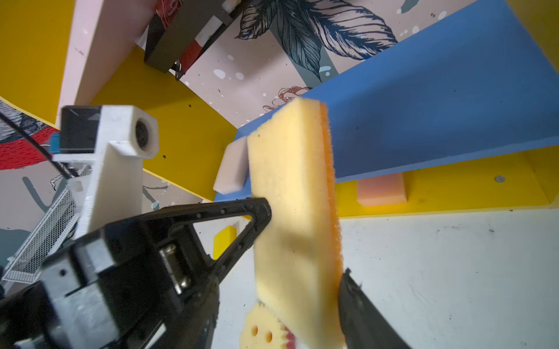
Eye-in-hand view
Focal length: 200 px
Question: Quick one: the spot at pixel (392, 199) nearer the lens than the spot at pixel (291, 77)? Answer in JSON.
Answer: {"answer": true}

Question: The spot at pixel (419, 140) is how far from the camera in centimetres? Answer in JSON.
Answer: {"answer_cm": 21.1}

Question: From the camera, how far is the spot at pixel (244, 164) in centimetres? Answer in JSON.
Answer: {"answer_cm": 39.9}

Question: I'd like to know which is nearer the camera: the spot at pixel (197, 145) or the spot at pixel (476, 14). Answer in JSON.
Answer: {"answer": "spot at pixel (476, 14)"}

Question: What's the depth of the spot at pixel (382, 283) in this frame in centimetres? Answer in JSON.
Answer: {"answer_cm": 29.5}

